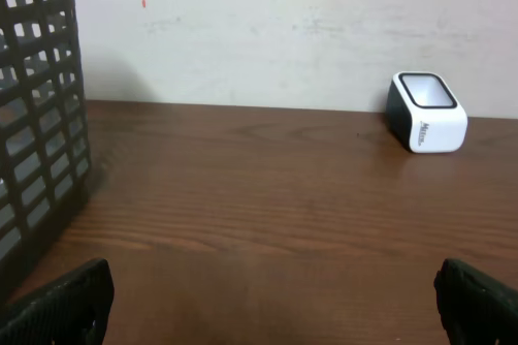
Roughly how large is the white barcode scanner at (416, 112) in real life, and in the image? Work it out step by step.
Physical size ≈ 11.6 cm
Opposite edges: (386, 112), (464, 112)
Size in the image = 464 - 386 = 78 px
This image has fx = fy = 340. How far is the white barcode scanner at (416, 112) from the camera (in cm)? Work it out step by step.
Distance = focal length * physical size / size in the image = 340 * 11.6 / 78 = 50.6 cm
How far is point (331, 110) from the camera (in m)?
0.623
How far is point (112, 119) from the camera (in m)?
0.550
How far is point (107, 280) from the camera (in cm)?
9.7
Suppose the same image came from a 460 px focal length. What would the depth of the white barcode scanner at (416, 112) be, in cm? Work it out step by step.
Distance = focal length * physical size / size in the image = 460 * 11.6 / 78 = 68.4 cm
